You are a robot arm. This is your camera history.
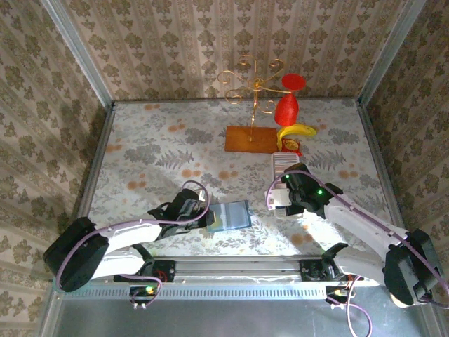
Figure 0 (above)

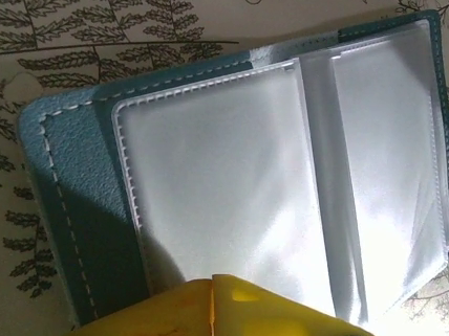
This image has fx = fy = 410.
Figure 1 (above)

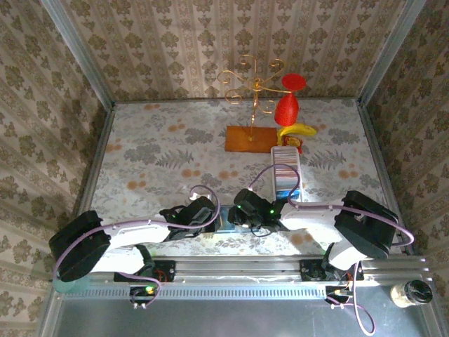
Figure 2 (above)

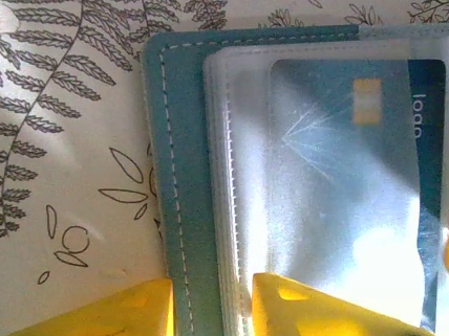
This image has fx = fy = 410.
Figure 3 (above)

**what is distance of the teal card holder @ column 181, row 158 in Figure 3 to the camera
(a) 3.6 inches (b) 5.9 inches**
(a) 3.6 inches

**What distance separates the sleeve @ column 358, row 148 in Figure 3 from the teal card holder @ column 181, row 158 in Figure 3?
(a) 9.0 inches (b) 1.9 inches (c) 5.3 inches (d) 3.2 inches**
(b) 1.9 inches

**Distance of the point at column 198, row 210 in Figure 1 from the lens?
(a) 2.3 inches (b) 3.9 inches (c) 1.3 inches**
(b) 3.9 inches

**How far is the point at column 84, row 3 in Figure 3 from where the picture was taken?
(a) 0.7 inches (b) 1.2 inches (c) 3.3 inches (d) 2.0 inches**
(c) 3.3 inches

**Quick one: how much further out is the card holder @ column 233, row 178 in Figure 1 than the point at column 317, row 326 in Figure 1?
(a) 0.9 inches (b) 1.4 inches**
(b) 1.4 inches

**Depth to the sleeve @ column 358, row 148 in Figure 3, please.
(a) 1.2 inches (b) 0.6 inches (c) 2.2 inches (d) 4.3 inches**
(d) 4.3 inches

